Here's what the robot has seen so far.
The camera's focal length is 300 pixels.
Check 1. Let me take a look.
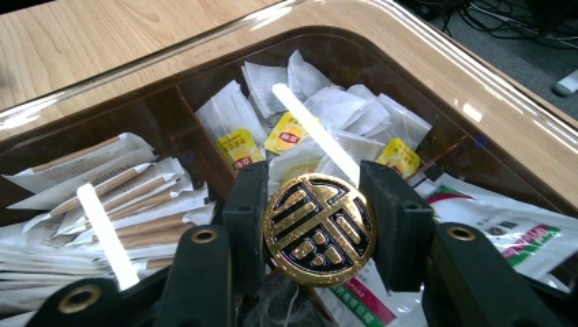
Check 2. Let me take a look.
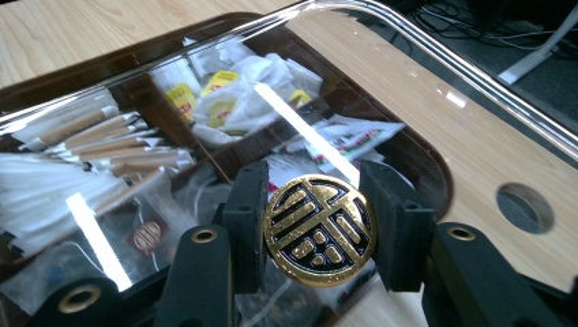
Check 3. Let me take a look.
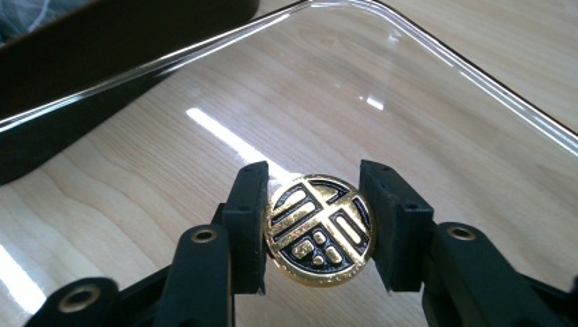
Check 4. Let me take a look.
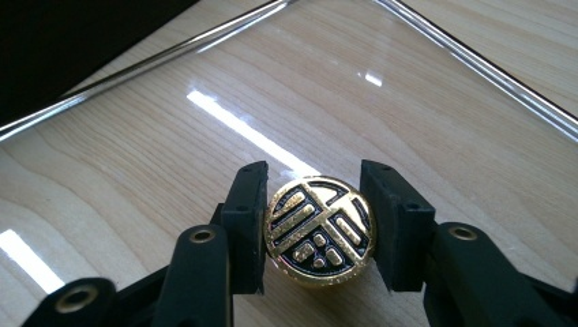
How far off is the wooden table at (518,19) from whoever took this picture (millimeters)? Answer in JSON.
{"estimate_mm": 168}
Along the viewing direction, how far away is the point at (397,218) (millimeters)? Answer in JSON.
{"estimate_mm": 70}
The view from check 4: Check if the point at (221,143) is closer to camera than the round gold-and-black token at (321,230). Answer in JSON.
{"estimate": false}
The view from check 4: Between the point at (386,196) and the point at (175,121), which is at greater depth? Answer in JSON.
{"estimate": "point at (175,121)"}
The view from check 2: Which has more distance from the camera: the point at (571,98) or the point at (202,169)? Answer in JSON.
{"estimate": "point at (571,98)"}
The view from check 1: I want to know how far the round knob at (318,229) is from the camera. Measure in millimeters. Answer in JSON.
{"estimate_mm": 85}
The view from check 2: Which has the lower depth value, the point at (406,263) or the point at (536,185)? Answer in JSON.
{"estimate": "point at (406,263)"}
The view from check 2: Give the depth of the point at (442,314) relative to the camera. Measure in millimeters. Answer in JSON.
{"estimate_mm": 65}
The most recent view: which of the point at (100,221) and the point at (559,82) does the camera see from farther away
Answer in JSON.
{"estimate": "point at (559,82)"}
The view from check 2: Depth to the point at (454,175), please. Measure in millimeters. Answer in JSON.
{"estimate_mm": 275}
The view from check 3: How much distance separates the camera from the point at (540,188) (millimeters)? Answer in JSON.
{"estimate_mm": 167}
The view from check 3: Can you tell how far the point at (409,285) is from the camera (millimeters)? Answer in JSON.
{"estimate_mm": 76}
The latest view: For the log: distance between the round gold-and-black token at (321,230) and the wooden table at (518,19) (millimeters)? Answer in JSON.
{"estimate_mm": 181}
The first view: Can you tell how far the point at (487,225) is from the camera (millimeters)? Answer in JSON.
{"estimate_mm": 147}
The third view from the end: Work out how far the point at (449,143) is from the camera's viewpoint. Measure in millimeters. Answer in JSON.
{"estimate_mm": 295}
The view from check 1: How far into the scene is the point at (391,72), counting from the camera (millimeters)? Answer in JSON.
{"estimate_mm": 196}
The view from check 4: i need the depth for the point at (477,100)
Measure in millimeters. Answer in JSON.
{"estimate_mm": 142}
